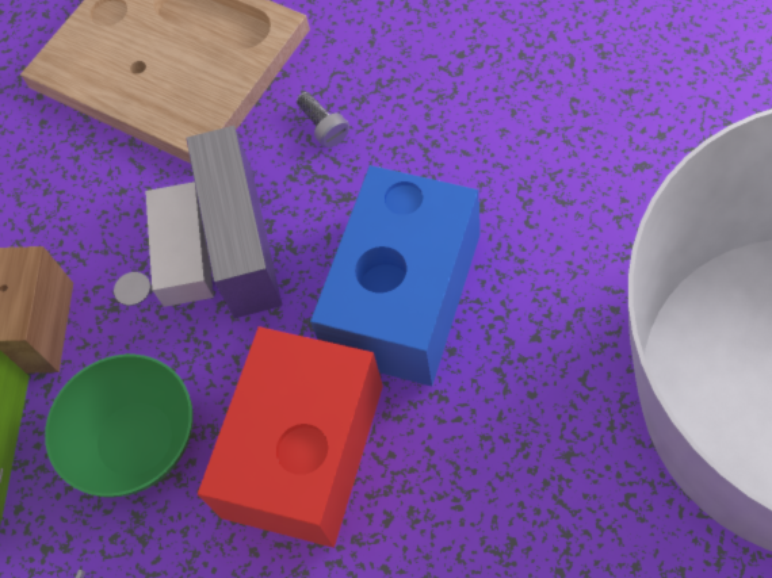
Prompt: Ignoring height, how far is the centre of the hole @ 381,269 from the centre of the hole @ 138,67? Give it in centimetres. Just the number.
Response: 25

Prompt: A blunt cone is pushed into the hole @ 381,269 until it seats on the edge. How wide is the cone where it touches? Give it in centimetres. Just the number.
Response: 3

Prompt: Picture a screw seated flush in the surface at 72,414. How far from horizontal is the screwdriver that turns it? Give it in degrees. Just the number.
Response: 32

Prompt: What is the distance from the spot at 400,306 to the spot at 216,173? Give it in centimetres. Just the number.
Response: 15

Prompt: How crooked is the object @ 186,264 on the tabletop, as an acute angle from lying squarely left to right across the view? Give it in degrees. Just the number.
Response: 81

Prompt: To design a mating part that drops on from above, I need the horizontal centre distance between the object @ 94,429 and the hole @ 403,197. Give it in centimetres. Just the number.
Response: 20

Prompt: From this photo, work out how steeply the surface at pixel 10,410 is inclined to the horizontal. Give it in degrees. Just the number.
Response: 90

